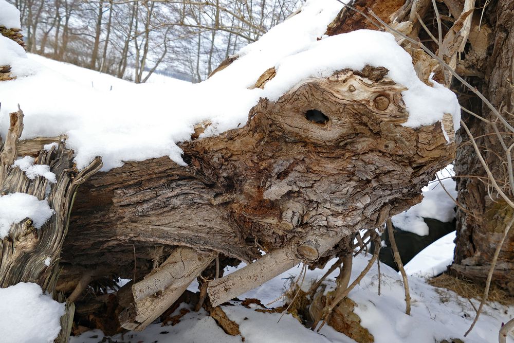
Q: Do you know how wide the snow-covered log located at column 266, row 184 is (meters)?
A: 0.481 m
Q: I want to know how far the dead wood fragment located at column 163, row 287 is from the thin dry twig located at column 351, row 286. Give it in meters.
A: 0.706 m
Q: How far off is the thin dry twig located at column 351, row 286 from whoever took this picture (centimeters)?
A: 134.3 cm
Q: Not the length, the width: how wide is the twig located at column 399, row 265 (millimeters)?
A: 23 mm
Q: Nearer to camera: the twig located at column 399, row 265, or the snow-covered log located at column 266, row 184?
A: The snow-covered log
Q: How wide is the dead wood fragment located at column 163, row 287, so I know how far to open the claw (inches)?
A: 4.6 in
